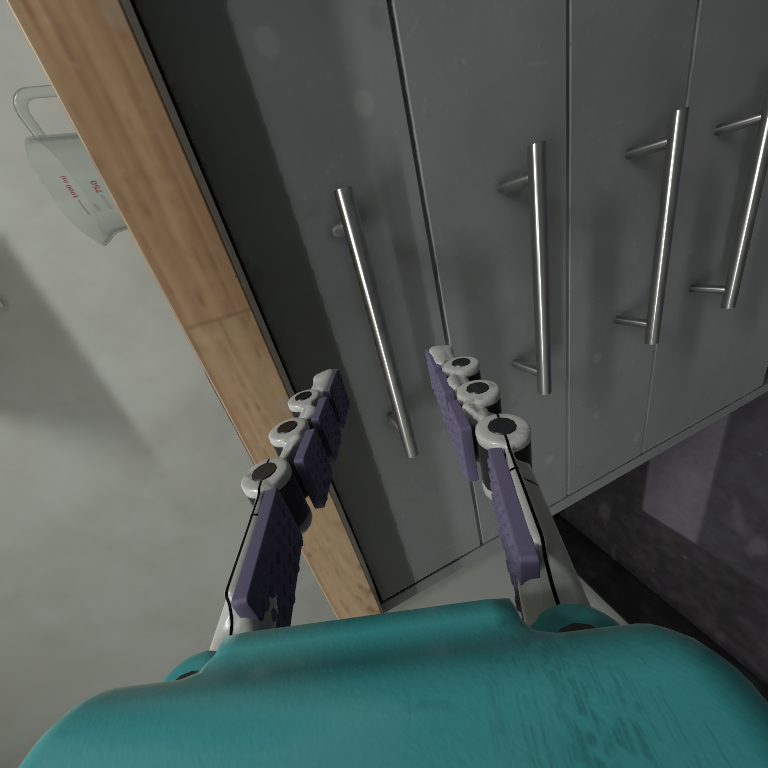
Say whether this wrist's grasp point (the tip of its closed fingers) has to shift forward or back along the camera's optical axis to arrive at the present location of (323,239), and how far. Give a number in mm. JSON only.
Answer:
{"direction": "forward", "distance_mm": 78}

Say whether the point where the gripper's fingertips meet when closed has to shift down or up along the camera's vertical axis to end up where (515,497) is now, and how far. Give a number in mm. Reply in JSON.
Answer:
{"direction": "down", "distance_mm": 20}

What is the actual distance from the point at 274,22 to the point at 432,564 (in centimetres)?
49.1

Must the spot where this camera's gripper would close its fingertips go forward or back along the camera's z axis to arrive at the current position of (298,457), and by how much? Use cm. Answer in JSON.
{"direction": "back", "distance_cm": 4.8}

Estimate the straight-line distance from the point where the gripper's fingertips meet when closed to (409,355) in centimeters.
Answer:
13.9

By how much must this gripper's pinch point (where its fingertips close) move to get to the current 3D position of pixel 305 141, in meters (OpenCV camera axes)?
(-0.052, -0.162, 0.056)

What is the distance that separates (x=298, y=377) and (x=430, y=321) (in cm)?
12.3

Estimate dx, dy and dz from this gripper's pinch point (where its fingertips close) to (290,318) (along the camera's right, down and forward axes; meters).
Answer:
(-0.071, -0.054, 0.088)

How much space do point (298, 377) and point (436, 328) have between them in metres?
0.127

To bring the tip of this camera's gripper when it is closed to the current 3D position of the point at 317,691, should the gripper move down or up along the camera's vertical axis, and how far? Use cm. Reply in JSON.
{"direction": "down", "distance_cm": 2.9}

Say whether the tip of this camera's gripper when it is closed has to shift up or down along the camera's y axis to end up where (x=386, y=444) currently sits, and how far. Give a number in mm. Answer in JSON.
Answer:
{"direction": "down", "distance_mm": 53}

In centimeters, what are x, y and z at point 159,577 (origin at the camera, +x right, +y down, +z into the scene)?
(-63.7, 54.9, 90.3)

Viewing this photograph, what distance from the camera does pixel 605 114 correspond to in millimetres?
274

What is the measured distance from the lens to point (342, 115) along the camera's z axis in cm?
20.8

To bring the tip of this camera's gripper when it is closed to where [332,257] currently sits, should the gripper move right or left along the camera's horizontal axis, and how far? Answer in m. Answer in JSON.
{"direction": "left", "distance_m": 0.039}

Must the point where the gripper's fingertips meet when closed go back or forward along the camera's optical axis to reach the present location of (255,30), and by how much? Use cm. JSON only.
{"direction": "forward", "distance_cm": 3.1}

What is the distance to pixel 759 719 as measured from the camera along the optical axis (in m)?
0.027

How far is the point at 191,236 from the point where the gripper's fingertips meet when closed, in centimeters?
13.4

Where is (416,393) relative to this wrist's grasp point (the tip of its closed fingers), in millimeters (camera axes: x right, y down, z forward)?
(29, 4, 150)

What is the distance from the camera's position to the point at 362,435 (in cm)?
29.3
